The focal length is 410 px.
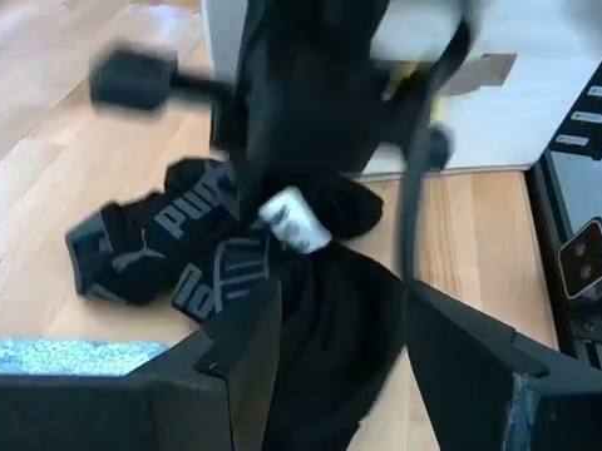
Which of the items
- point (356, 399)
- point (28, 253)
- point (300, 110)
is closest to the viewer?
point (300, 110)

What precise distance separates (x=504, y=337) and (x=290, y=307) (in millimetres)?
156

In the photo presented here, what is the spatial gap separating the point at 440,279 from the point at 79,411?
29.9 cm

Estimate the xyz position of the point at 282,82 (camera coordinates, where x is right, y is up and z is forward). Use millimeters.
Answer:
(-7, 51, 146)

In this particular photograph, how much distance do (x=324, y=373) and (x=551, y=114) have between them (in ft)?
0.948

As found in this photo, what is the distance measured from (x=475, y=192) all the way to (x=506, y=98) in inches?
3.26

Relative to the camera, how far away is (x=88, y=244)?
0.872ft

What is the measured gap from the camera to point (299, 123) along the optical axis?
0.150 meters

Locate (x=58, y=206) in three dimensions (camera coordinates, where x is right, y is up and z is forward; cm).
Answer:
(-20.5, 1.6, 33.6)

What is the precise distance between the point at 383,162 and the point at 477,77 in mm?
98

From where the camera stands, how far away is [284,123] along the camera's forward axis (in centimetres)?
15.0

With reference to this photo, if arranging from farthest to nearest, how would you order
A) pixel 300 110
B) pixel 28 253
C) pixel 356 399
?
pixel 28 253
pixel 356 399
pixel 300 110

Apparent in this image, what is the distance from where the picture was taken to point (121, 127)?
0.407 metres

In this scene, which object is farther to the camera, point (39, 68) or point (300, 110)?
point (39, 68)

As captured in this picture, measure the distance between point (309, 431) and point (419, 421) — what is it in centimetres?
7.4

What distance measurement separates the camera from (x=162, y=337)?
0.874ft

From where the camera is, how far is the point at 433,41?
0.284 meters

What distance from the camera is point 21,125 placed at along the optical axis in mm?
403

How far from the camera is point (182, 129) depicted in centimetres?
40.8

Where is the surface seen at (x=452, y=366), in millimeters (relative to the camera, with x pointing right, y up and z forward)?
(28, -26, 75)

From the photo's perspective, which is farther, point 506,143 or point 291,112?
point 506,143

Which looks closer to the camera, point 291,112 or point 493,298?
point 291,112

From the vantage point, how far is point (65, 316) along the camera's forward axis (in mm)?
273
